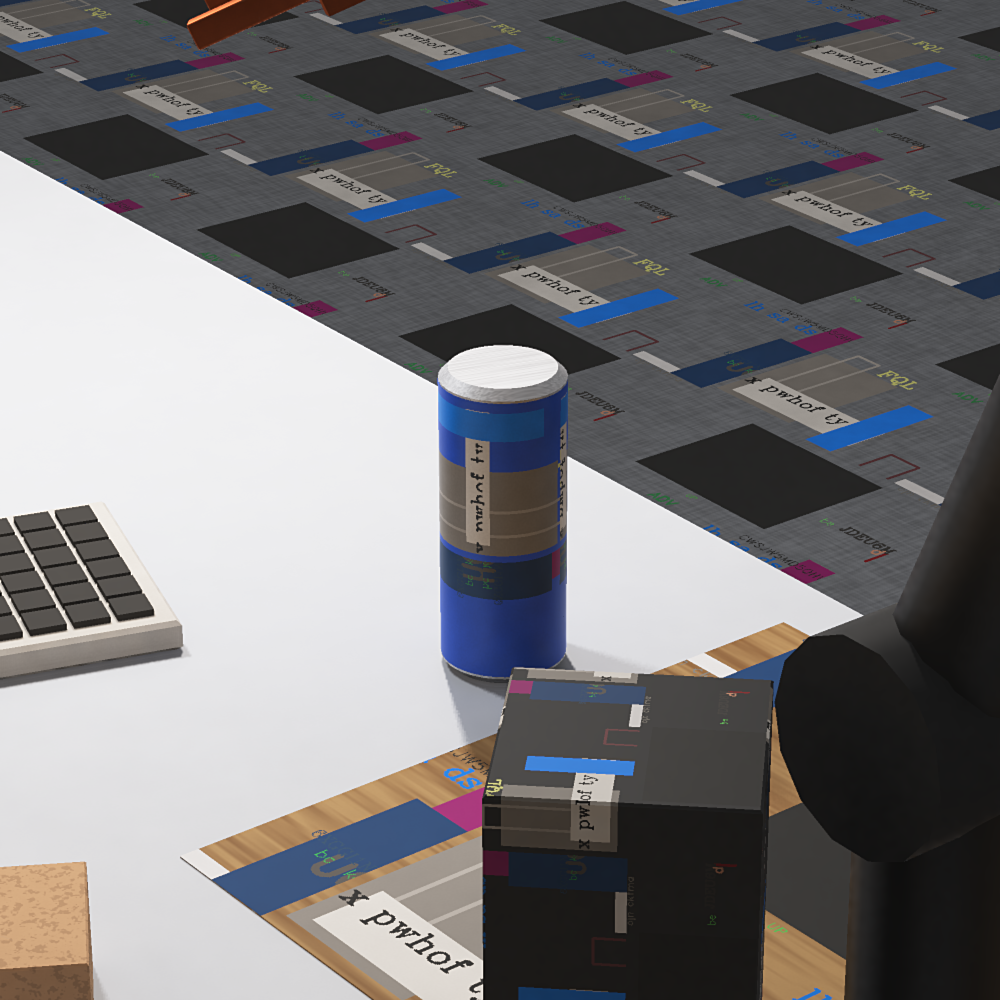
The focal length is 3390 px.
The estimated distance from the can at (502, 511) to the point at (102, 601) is 0.6 ft.
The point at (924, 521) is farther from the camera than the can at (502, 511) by 5.8 ft.
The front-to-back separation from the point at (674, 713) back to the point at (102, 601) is 1.7 ft.
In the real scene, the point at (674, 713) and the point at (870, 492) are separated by 7.5 ft, point to point.
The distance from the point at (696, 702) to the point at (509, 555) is 1.4 ft.
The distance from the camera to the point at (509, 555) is 4.5 ft.
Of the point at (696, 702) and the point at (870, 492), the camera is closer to the point at (696, 702).
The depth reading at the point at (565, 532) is 4.6 ft.
